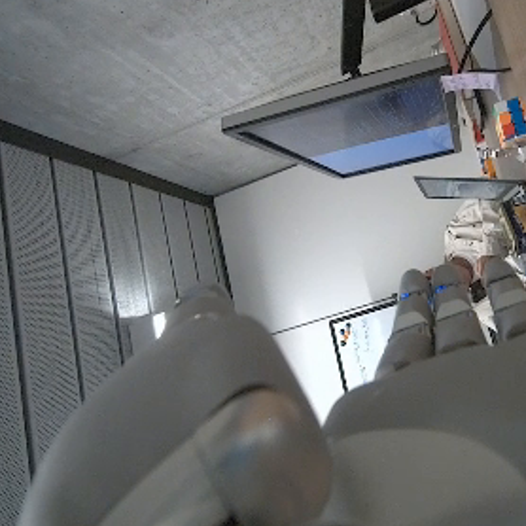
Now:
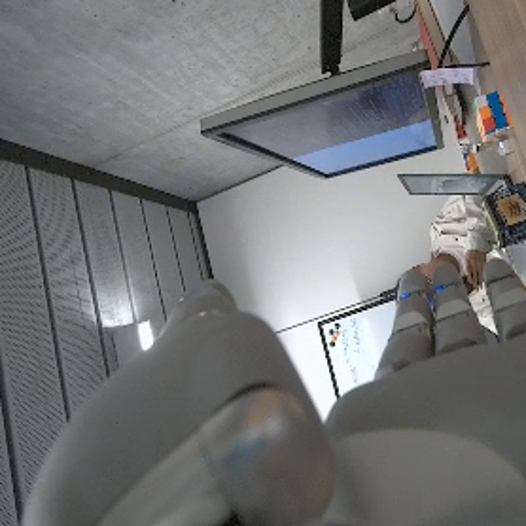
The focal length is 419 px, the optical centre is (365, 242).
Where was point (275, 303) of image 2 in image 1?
[286, 301]
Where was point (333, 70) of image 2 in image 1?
[354, 72]
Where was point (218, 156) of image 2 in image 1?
[235, 152]
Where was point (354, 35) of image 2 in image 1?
[374, 36]
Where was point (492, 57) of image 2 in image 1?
[514, 63]
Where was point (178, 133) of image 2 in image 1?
[198, 129]
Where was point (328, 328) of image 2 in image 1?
[339, 327]
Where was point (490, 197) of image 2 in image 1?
[508, 203]
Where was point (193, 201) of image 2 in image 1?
[210, 196]
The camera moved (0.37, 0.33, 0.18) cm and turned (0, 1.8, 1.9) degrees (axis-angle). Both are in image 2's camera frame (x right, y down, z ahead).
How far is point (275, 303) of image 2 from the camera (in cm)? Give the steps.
Same point in image 1: (286, 301)
Lens distortion: small
With the camera's turn undone = (286, 301) rotated by (0, -1.8, -1.9) degrees = (274, 304)
Disparity in x = 274 − 275 = -1 px, too small to triangulate
Depth ≈ 245.5 cm
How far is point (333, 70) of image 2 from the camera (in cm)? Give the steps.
Same point in image 1: (354, 72)
Lens distortion: small, but non-square pixels can throw off triangulation
Depth ≈ 92.4 cm
